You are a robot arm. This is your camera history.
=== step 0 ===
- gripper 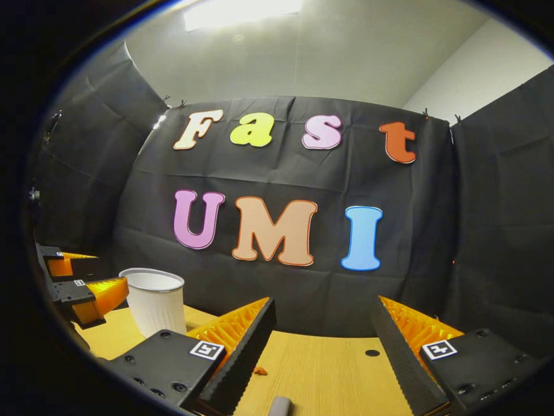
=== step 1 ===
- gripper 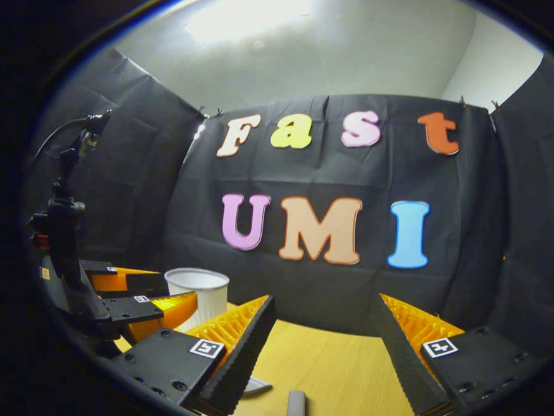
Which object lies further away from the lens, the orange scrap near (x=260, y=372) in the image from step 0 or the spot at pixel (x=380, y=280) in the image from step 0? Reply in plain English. It's the spot at pixel (x=380, y=280) in the image from step 0.
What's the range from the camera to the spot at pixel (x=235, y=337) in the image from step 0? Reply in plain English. Around 8.6 cm.
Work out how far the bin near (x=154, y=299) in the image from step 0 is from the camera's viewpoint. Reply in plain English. It's roughly 36.6 cm from the lens.
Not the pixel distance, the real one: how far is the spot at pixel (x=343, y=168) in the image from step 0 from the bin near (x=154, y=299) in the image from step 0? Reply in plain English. They're about 78.6 cm apart.
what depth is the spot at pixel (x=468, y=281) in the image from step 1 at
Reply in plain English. I'd say 32.3 cm.
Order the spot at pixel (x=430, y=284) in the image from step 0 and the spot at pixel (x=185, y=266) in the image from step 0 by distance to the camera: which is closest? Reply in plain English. I'd say the spot at pixel (x=430, y=284) in the image from step 0.
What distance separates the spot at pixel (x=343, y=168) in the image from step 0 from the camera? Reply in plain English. Maybe 75.7 cm.
